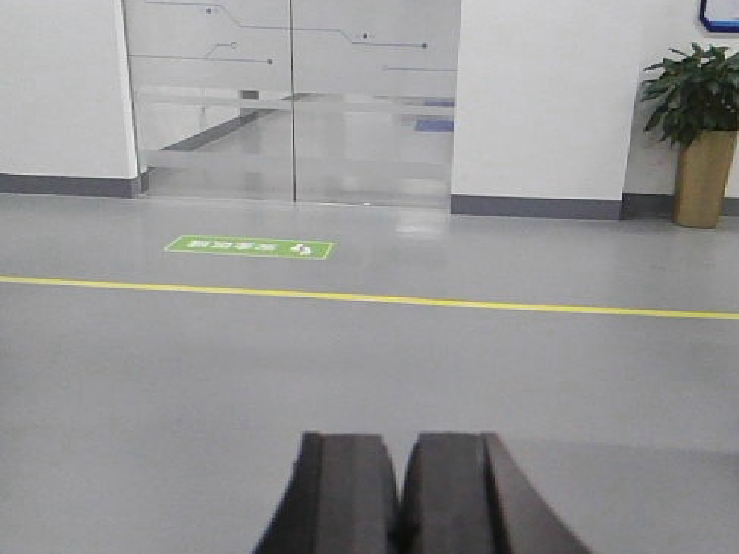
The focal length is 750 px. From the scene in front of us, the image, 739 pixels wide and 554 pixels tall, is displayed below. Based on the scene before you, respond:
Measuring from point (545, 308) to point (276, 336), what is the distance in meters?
1.01

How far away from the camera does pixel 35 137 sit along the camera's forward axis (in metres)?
4.32

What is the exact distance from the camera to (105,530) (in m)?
1.56

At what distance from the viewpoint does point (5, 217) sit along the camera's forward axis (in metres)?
3.93

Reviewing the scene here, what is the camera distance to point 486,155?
4.09 meters

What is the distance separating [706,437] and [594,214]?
237.1 centimetres

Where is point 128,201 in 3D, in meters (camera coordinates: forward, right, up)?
(4.332, -1.361, 0.430)

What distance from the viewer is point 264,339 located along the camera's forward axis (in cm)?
248.6

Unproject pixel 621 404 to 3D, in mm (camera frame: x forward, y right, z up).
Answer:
(2092, 711, -361)

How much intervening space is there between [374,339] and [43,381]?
1.00m

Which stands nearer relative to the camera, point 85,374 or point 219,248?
point 85,374

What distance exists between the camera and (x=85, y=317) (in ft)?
8.70

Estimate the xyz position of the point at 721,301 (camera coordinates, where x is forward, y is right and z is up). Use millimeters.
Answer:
(2902, 1381, -96)

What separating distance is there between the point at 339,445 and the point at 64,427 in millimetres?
2021

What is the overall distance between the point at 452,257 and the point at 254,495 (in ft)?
6.31

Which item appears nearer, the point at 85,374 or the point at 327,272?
the point at 85,374

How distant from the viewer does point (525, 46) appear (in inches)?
153.69

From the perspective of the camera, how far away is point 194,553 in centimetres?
149.3

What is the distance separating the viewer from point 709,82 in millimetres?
3677

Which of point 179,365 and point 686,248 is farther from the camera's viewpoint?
point 686,248

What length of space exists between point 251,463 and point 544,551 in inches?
69.86

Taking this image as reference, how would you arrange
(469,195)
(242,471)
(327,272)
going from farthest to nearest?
1. (469,195)
2. (327,272)
3. (242,471)

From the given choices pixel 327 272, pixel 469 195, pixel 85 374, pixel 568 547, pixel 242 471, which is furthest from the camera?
pixel 469 195
